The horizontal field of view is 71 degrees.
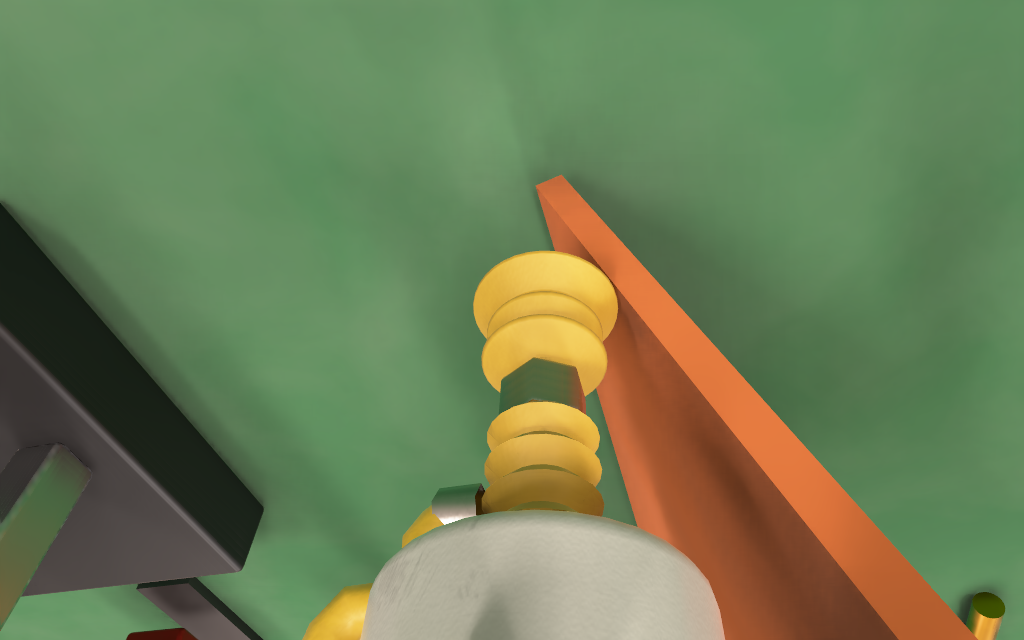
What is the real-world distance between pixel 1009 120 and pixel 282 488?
0.225 m

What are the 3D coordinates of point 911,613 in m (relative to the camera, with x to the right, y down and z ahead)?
(0.039, 0.029, 0.070)

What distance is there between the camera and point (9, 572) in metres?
0.168

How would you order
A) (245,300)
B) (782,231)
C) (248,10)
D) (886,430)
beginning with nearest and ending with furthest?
1. (248,10)
2. (782,231)
3. (245,300)
4. (886,430)

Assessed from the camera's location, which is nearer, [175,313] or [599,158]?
[599,158]

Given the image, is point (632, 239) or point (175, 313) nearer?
point (632, 239)

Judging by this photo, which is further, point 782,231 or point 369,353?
point 369,353

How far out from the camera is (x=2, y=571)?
0.166 metres

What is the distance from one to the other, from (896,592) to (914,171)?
11.1 cm

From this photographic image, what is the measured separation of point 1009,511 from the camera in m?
0.230

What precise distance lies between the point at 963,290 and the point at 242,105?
17.2 centimetres

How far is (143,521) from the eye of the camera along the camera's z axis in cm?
21.3

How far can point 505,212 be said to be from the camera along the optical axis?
0.165 m

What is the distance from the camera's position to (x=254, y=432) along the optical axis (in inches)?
8.76

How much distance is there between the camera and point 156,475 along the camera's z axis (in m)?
0.201

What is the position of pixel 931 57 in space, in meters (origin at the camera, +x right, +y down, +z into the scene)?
(0.080, -0.050, 0.137)

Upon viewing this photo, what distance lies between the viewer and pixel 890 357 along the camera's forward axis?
18.9 centimetres

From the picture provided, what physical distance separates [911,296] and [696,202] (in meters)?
0.062

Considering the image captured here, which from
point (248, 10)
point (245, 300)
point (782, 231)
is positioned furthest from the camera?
point (245, 300)

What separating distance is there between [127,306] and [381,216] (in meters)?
0.078

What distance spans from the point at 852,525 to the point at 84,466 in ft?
0.631

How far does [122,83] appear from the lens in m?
0.149

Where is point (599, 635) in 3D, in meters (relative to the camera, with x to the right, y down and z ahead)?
(0.008, 0.027, 0.062)
